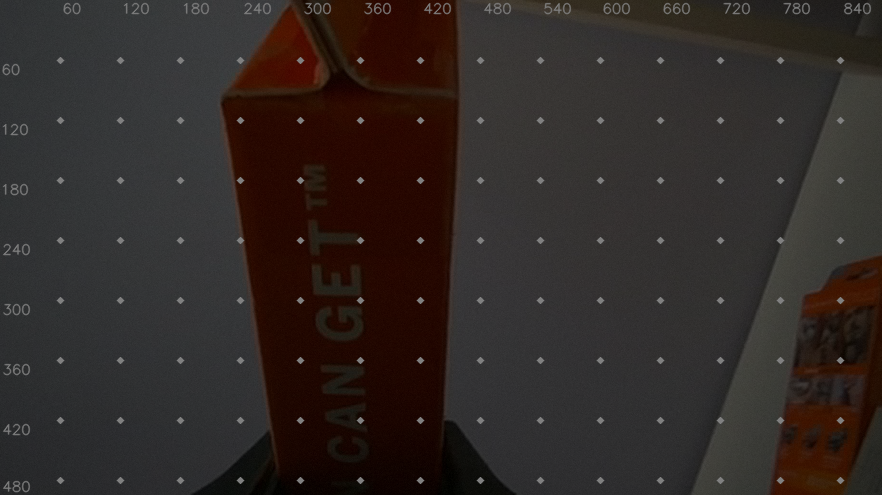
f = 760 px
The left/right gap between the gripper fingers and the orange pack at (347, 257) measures 1 mm to the left.
